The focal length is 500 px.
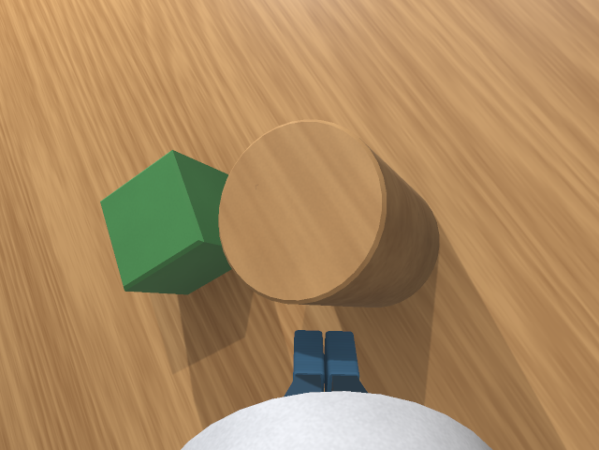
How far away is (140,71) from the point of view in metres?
0.290

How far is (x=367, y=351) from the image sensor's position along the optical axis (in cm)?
20.4

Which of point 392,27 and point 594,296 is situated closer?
point 594,296

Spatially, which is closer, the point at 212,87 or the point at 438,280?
the point at 438,280

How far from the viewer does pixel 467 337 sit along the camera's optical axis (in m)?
0.188

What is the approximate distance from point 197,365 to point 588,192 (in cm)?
18.3

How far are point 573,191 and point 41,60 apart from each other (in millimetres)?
329

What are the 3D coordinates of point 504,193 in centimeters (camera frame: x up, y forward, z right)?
(1.2, 19.0, 7.9)

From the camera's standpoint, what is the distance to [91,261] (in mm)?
283

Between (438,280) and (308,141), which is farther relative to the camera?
(438,280)

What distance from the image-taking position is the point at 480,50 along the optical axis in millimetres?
203

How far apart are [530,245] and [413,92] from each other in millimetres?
80

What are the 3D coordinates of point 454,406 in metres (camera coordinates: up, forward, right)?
(-0.068, 0.186, 0.058)

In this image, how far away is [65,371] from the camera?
0.912 feet

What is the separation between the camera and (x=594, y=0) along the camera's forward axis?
0.187 m

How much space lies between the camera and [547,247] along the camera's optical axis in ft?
0.592
